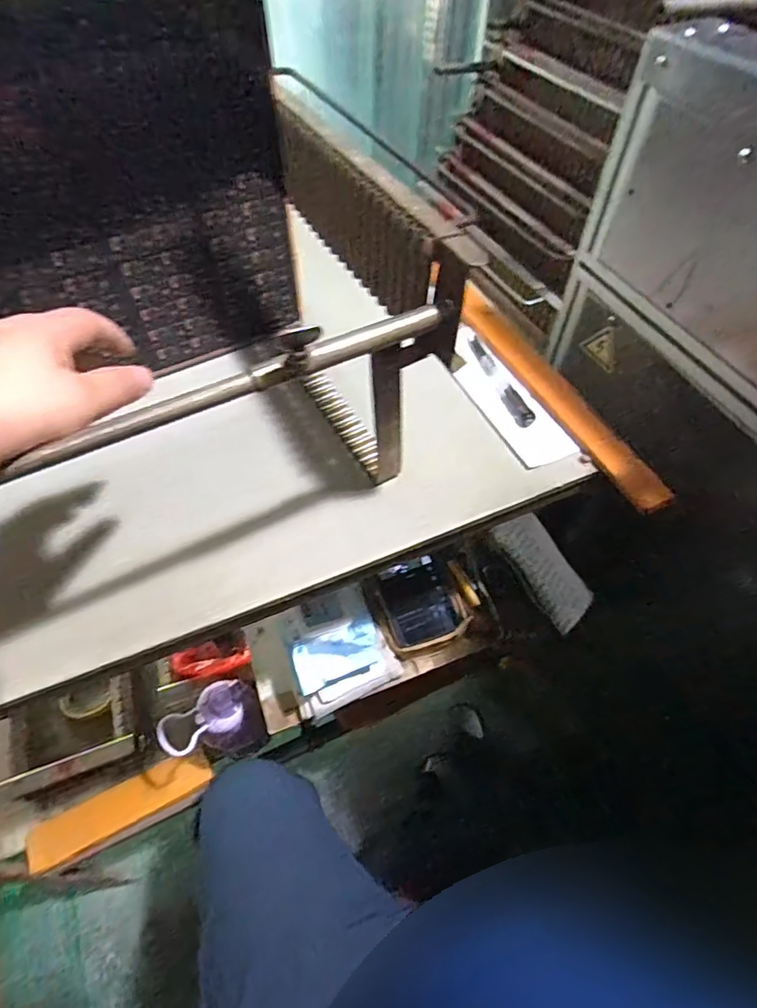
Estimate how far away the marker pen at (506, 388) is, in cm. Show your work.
Edges: (468, 340), (531, 425)
True span across the line of sight ≈ 11.1 cm
Apparent span = sqrt((531 - 468)^2 + (425 - 340)^2) = 106 px
Focal length ≈ 520 px
Distance = focal length * true span / apparent span = 520 * 11.1 / 106 = 54.5 cm
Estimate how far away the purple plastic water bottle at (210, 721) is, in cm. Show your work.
Edges: (156, 729), (267, 729)
True span across the line of sight ≈ 15.5 cm
Apparent span = 267 - 156 = 111 px
Distance = focal length * true span / apparent span = 520 * 15.5 / 111 = 72.6 cm
